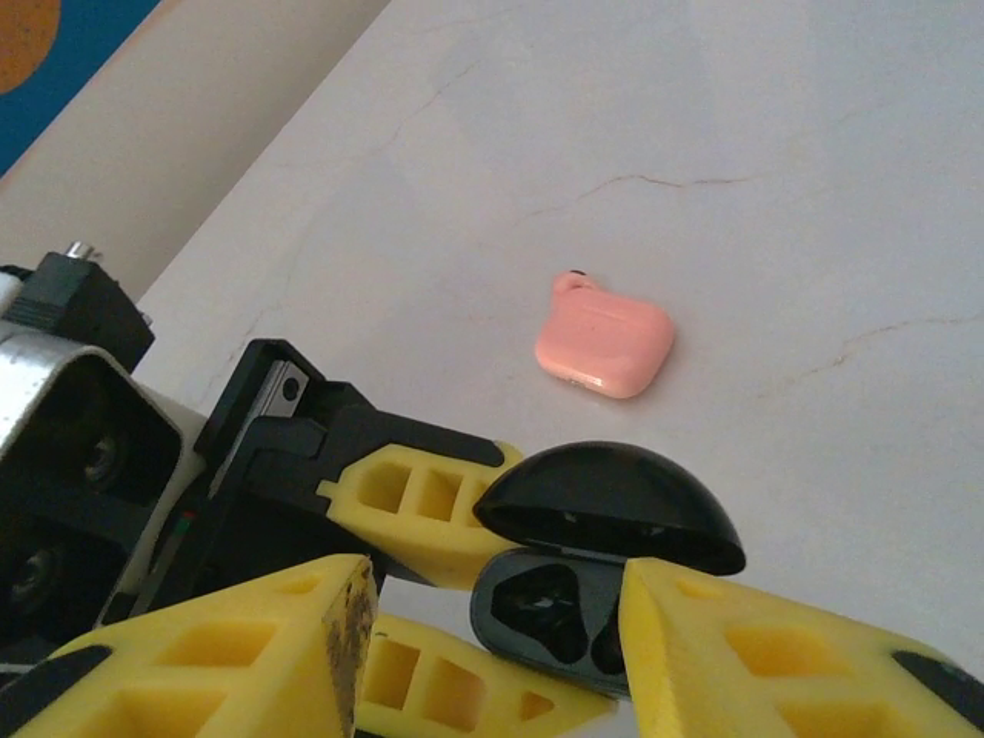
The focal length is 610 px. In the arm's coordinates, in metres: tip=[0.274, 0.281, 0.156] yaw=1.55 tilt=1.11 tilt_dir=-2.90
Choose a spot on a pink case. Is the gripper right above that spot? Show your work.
Pink case: pixel (603, 337)
Where the gripper would land: (546, 608)
Gap right in the image ~ -0.013 m, ignoring height (the point only appears right of the landing spot because of the viewpoint)
Gap up in the image ~ 0.131 m
Image right, in the arm's axes = (cos(yaw), sin(yaw)) = (cos(1.55), sin(1.55)) = (0.021, 1.000)
Image up, in the arm's axes = (-sin(yaw), cos(yaw)) = (-1.000, 0.021)
Move = gap right * image right + gap up * image up = -0.013 * (0.021, 1.000) + 0.131 * (-1.000, 0.021) = (-0.131, -0.010) m
New position = tip + move = (0.274, 0.281) + (-0.131, -0.010) = (0.143, 0.271) m
Length of the move = sqrt((-0.131)**2 + (-0.010)**2) = 0.131 m
Lined up (within 0.02 m)? 0.131 >= 0.02, so no
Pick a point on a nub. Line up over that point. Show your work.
Nub: pixel (572, 277)
Where the gripper would land: (546, 608)
Gap right in the image ~ -0.027 m, ignoring height (the point only appears right of the landing spot because of the viewpoint)
Gap up in the image ~ 0.175 m
Image right, in the arm's axes = (cos(yaw), sin(yaw)) = (cos(1.55), sin(1.55)) = (0.021, 1.000)
Image up, in the arm's axes = (-sin(yaw), cos(yaw)) = (-1.000, 0.021)
Move = gap right * image right + gap up * image up = -0.027 * (0.021, 1.000) + 0.175 * (-1.000, 0.021) = (-0.176, -0.023) m
New position = tip + move = (0.274, 0.281) + (-0.176, -0.023) = (0.098, 0.258) m
Length of the move = sqrt((-0.176)**2 + (-0.023)**2) = 0.177 m
Lined up before moving (within 0.02 m)? 0.177 >= 0.02, so no
